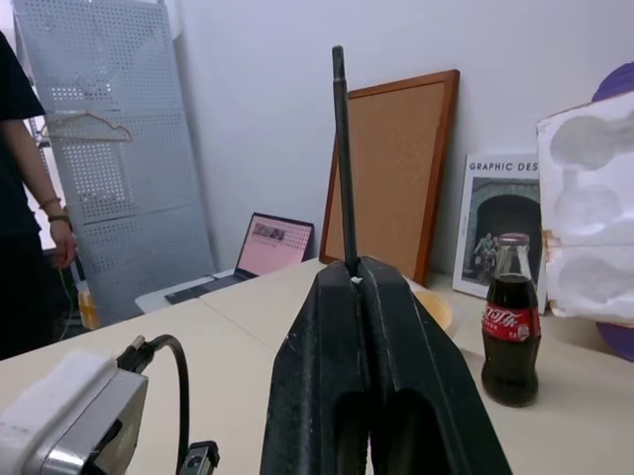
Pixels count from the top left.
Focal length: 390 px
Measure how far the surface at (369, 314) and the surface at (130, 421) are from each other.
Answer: 12.2 centimetres or so.
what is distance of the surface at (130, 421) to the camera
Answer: About 14.9 centimetres from the camera.
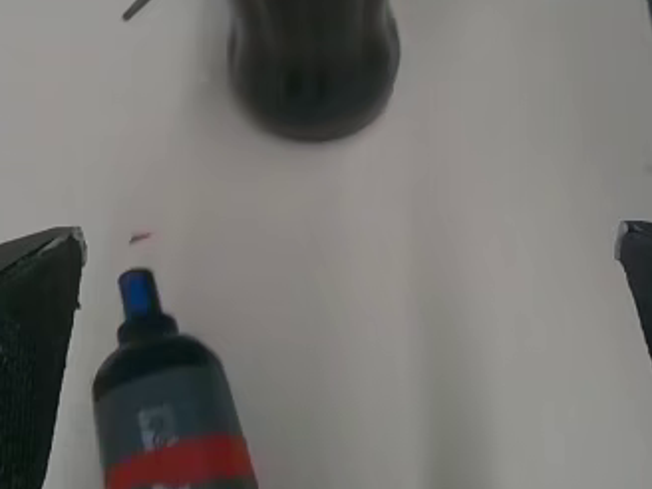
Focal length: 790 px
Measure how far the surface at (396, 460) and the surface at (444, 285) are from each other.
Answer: 5.1 centimetres or so.
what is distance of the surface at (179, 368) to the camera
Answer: About 18.1 centimetres from the camera.
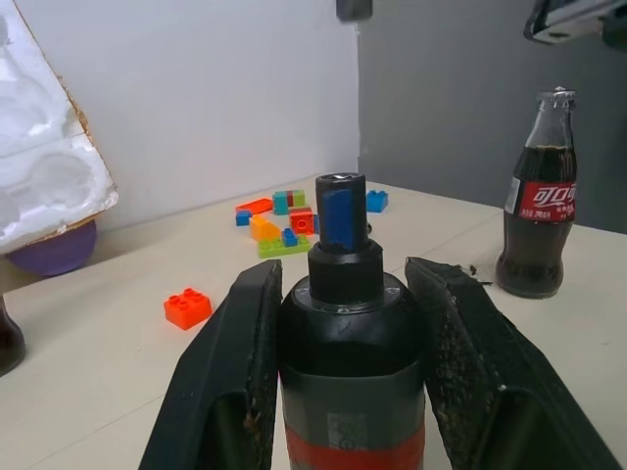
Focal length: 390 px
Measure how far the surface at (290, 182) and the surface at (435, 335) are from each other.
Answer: 76.3 centimetres or so.
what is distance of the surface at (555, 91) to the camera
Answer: About 30.4 centimetres from the camera.
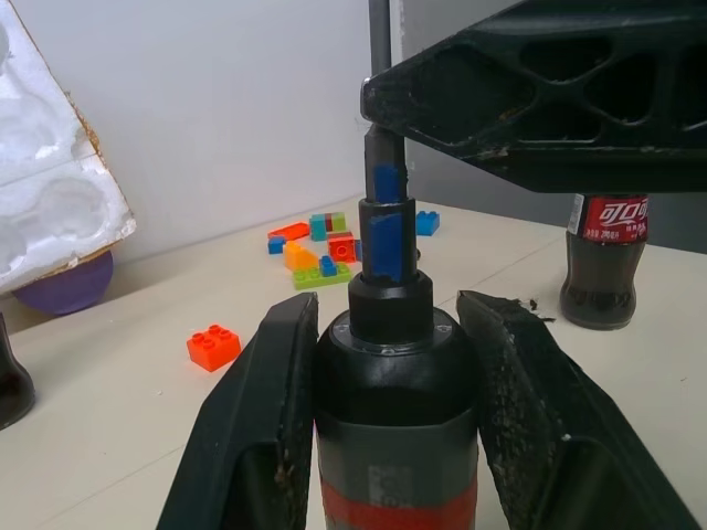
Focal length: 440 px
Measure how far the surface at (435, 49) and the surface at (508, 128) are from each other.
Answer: 1.6 centimetres or so.
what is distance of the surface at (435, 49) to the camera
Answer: About 6.4 centimetres from the camera.
